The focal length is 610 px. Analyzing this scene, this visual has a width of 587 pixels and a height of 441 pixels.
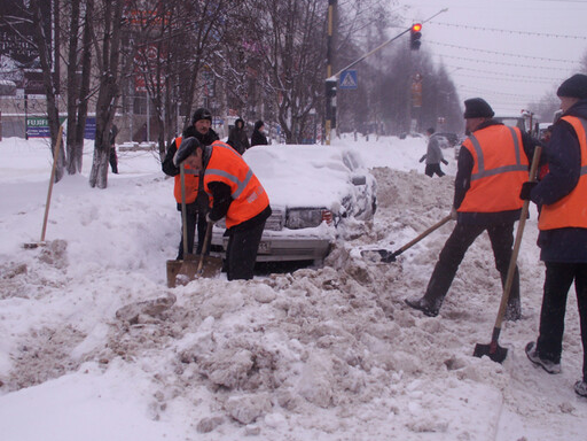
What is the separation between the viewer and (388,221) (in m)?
9.41

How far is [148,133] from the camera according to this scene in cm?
4056

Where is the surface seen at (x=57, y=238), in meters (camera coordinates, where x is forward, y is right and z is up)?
(6.68, -2.55, -0.19)

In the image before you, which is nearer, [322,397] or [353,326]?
[322,397]

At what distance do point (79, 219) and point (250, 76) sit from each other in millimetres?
13005

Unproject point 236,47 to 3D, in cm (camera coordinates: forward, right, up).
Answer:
(1708, -158, 480)

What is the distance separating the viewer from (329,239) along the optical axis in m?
6.81

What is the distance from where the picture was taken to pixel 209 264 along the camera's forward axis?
587 cm

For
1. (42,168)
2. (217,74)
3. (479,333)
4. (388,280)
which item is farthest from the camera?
(42,168)

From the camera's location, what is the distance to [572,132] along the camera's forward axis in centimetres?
355

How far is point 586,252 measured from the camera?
3520 mm

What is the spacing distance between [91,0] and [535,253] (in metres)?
9.23

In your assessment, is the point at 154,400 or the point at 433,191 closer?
the point at 154,400

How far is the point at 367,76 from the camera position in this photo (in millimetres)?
58050

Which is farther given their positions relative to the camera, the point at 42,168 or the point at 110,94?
the point at 42,168

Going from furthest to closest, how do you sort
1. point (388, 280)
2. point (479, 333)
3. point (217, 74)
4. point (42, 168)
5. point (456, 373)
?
point (42, 168) > point (217, 74) > point (388, 280) > point (479, 333) > point (456, 373)

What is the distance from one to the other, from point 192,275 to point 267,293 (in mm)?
1796

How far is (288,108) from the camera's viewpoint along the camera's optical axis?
2031cm

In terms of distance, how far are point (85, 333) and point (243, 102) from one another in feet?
51.6

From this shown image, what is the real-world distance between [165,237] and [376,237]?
2797mm

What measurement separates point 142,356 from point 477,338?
2.48 meters

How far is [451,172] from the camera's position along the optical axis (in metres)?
28.1

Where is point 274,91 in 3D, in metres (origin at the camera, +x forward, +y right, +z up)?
(19.14, -0.59, 4.02)
